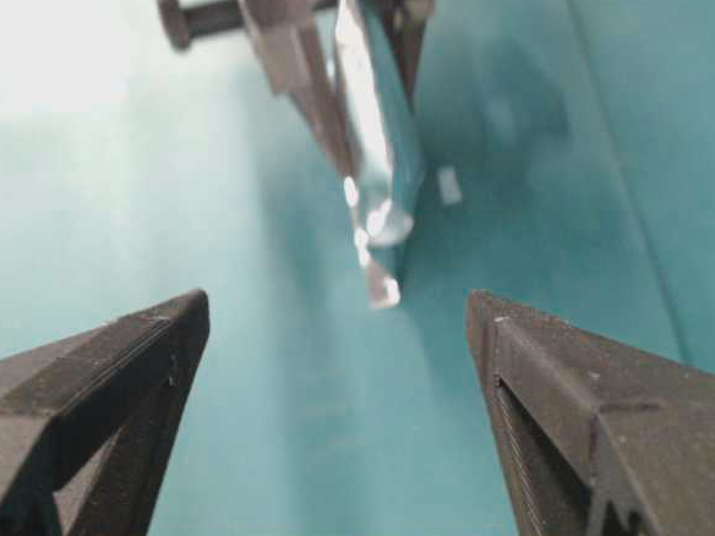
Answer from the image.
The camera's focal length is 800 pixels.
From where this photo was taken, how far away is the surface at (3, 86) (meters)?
Around 0.430 m.
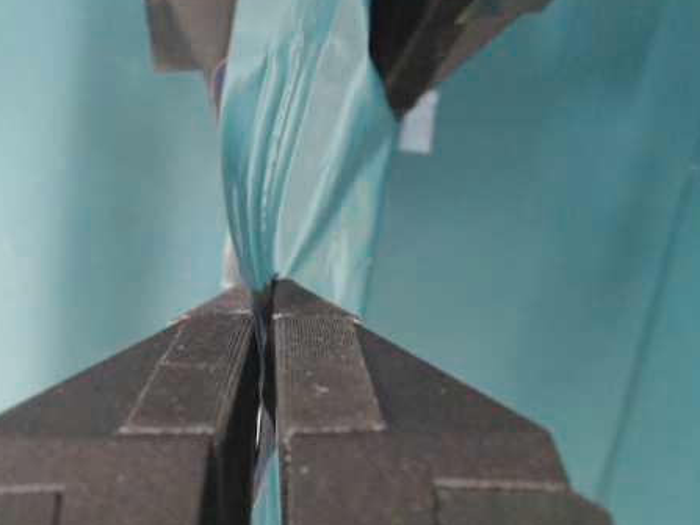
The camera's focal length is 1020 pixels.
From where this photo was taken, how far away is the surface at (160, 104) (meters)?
Around 0.284 m.
